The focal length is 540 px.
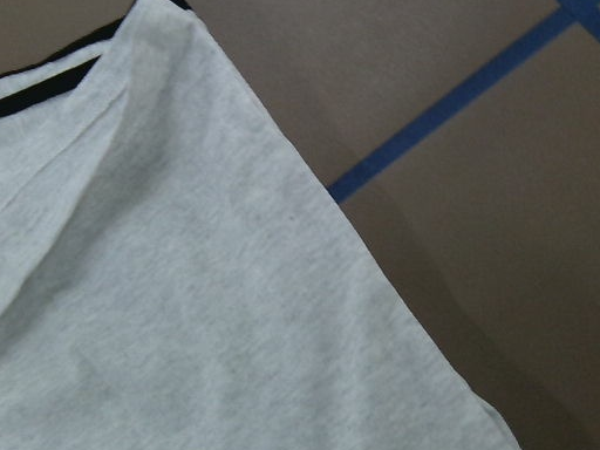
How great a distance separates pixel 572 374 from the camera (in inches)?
8.40

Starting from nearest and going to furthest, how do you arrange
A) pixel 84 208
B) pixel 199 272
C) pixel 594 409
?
pixel 594 409 → pixel 199 272 → pixel 84 208

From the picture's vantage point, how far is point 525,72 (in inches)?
9.18

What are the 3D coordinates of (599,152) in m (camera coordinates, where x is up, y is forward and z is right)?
(0.030, 0.221, 0.123)

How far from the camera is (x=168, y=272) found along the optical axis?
258 mm

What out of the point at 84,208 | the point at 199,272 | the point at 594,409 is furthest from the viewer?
the point at 84,208

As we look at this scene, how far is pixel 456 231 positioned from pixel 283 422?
0.360 feet

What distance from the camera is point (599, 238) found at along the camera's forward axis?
0.22 metres

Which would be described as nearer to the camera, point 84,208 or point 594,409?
point 594,409

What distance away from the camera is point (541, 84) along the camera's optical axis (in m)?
0.23

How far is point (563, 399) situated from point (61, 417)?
22.5cm

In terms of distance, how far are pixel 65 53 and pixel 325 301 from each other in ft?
0.65

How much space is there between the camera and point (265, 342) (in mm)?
239

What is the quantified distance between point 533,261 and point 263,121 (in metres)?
0.13

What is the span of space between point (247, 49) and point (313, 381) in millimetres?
162

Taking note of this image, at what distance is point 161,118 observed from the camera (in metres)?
0.27

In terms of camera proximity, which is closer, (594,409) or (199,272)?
(594,409)

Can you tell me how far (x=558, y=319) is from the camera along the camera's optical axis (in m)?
0.22

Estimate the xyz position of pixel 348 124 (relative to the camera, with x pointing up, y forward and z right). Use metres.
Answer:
(0.047, 0.251, 0.023)

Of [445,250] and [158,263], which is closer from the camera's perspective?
[445,250]

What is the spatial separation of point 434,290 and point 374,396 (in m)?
0.05

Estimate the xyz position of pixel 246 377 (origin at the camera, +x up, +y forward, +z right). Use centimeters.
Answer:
(-6.7, 23.9, -2.3)

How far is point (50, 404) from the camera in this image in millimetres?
265
